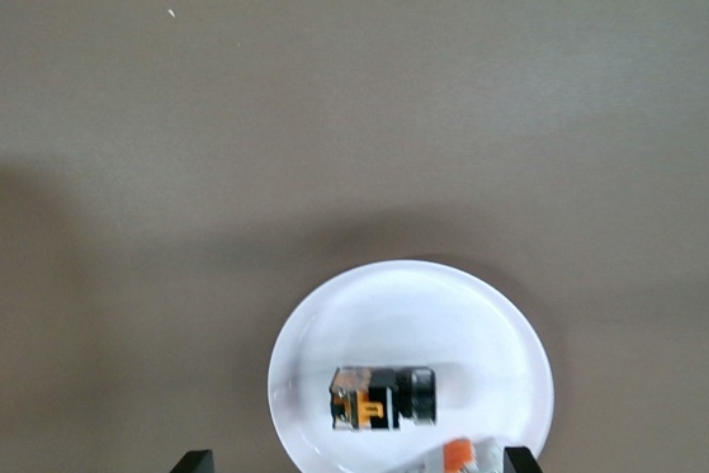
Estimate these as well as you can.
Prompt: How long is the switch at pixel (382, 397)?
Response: 6.4 centimeters

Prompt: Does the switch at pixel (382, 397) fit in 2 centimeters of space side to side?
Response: No

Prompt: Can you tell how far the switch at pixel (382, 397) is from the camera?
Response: 30.0 centimeters

